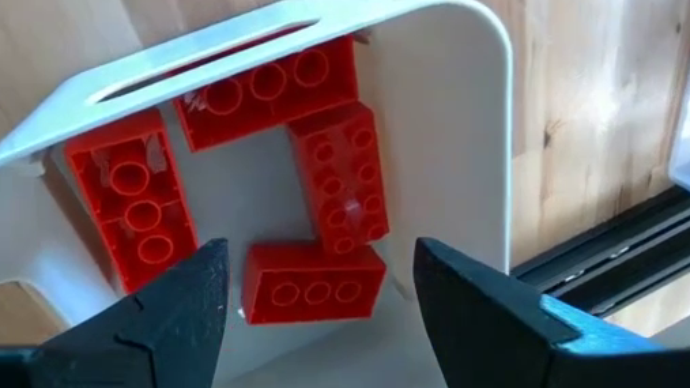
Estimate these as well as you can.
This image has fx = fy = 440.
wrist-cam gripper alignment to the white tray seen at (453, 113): 4 cm to the right and 3 cm up
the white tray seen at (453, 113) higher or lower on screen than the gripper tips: higher
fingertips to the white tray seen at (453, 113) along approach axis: 4 cm
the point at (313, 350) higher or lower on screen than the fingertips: lower
